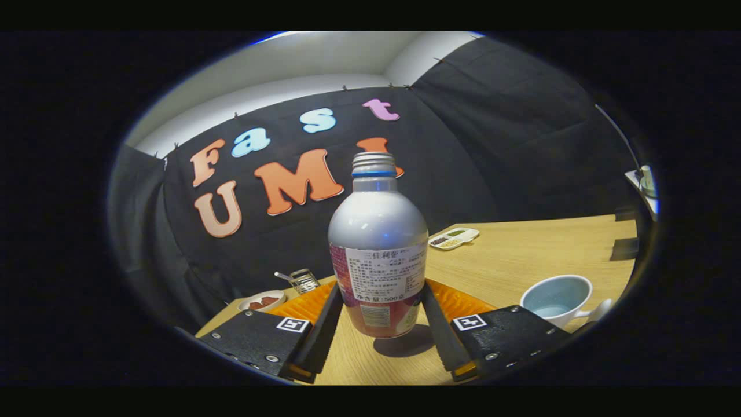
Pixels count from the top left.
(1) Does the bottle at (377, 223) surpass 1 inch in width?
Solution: yes
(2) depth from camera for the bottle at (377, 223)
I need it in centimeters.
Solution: approximately 10.1 centimeters
